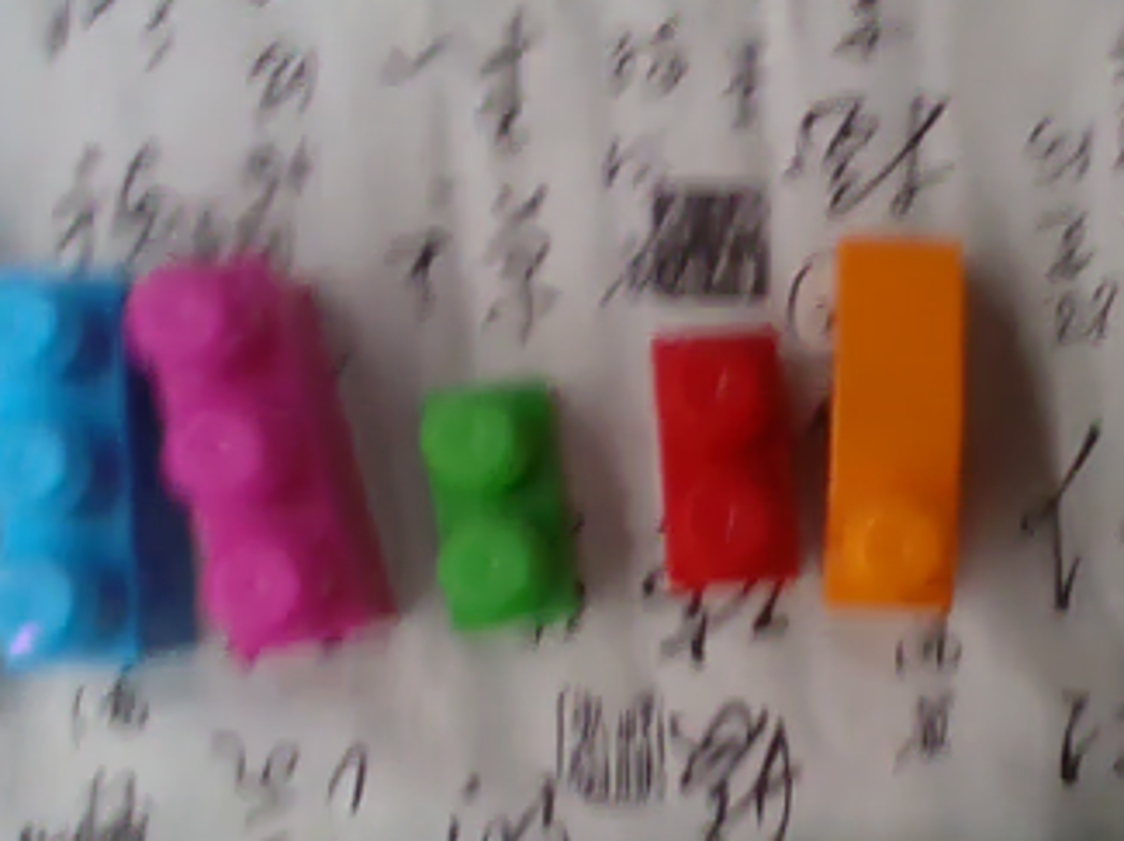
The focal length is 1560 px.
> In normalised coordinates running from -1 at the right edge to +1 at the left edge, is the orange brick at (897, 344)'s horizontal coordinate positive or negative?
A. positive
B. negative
B.
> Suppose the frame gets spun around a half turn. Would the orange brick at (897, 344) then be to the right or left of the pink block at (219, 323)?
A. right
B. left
B.
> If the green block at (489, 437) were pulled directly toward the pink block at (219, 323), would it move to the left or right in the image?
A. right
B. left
B.
